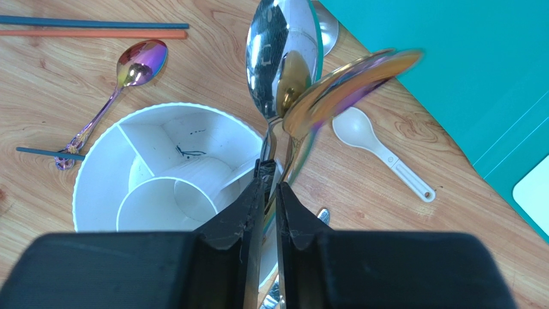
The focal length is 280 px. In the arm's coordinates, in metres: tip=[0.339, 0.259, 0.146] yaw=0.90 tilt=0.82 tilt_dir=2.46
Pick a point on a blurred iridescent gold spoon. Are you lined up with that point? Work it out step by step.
Blurred iridescent gold spoon: pixel (348, 83)
Going straight down, the gripper lands at: (271, 162)
Error right in the image ≈ 0.035 m
Error up in the image ≈ 0.049 m
Image right, in the arm's axes = (cos(yaw), sin(yaw)) = (cos(0.90), sin(0.90)) = (0.622, 0.783)
Image up, in the arm's axes = (-sin(yaw), cos(yaw)) = (-0.783, 0.622)
Move = error right · image right + error up · image up = 0.035 · (0.622, 0.783) + 0.049 · (-0.783, 0.622) = (-0.017, 0.058) m
Goal = tip + move = (0.339, 0.259) + (-0.017, 0.058) = (0.322, 0.317) m
Distance to move = √((-0.017)² + 0.058²) = 0.060 m
Lined up (within 0.02 m)? 0.060 ≥ 0.02, so no
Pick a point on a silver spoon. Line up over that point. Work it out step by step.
Silver spoon: pixel (280, 58)
Going straight down, the gripper lands at: (271, 162)
Error right in the image ≈ 0.005 m
Error up in the image ≈ 0.060 m
Image right, in the arm's axes = (cos(yaw), sin(yaw)) = (cos(0.90), sin(0.90)) = (0.622, 0.783)
Image up, in the arm's axes = (-sin(yaw), cos(yaw)) = (-0.783, 0.622)
Move = error right · image right + error up · image up = 0.005 · (0.622, 0.783) + 0.060 · (-0.783, 0.622) = (-0.044, 0.041) m
Goal = tip + move = (0.339, 0.259) + (-0.044, 0.041) = (0.295, 0.300) m
Distance to move = √((-0.044)² + 0.041²) = 0.060 m
Lined up already (within 0.02 m)? 0.060 ≥ 0.02, so no
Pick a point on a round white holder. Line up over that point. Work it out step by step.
Round white holder: pixel (81, 186)
Going straight down, the gripper lands at: (271, 162)
Error right in the image ≈ -0.127 m
Error up in the image ≈ -0.006 m
Image right, in the arm's axes = (cos(yaw), sin(yaw)) = (cos(0.90), sin(0.90)) = (0.622, 0.783)
Image up, in the arm's axes = (-sin(yaw), cos(yaw)) = (-0.783, 0.622)
Move = error right · image right + error up · image up = -0.127 · (0.622, 0.783) + (-0.006) · (-0.783, 0.622) = (-0.074, -0.103) m
Goal = tip + move = (0.339, 0.259) + (-0.074, -0.103) = (0.265, 0.156) m
Distance to move = √((-0.074)² + (-0.103)²) = 0.127 m
Lined up already (within 0.02 m)? 0.127 ≥ 0.02, so no
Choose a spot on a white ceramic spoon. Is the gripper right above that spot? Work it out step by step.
White ceramic spoon: pixel (380, 148)
Going straight down, the gripper lands at: (271, 162)
Error right in the image ≈ 0.105 m
Error up in the image ≈ 0.014 m
Image right, in the arm's axes = (cos(yaw), sin(yaw)) = (cos(0.90), sin(0.90)) = (0.622, 0.783)
Image up, in the arm's axes = (-sin(yaw), cos(yaw)) = (-0.783, 0.622)
Move = error right · image right + error up · image up = 0.105 · (0.622, 0.783) + 0.014 · (-0.783, 0.622) = (0.054, 0.091) m
Goal = tip + move = (0.339, 0.259) + (0.054, 0.091) = (0.393, 0.350) m
Distance to move = √(0.054² + 0.091²) = 0.106 m
Lined up (within 0.02 m)? 0.106 ≥ 0.02, so no
